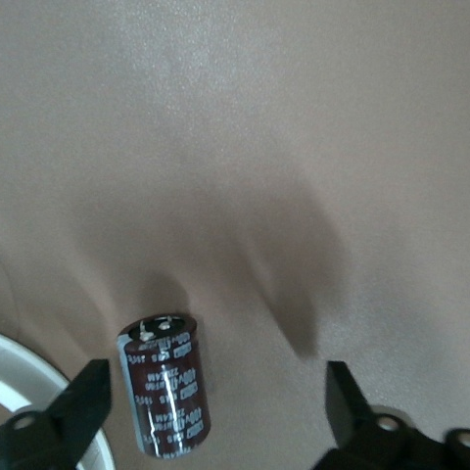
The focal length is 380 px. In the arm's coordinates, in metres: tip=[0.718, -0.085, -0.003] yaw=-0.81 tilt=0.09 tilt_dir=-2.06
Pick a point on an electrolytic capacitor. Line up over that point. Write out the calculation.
Electrolytic capacitor: at (166, 383)
Where the gripper would land: (218, 381)
Error right in the picture ≈ -0.017 m
Error up in the picture ≈ 0.016 m
Picture right, in the arm's axes = (cos(yaw), sin(yaw)) = (cos(-0.81), sin(-0.81)) = (0.689, -0.724)
Picture up, in the arm's axes = (-sin(yaw), cos(yaw)) = (0.724, 0.689)
Move = error right * picture right + error up * picture up = -0.017 * (0.689, -0.724) + 0.016 * (0.724, 0.689) = (0.000, 0.023) m
New position = tip + move = (0.718, -0.085) + (0.000, 0.023) = (0.718, -0.062) m
Length of the move = sqrt(0.000^2 + 0.023^2) = 0.023 m
Lined up already (within 0.02 m)? 0.023 >= 0.02, so no
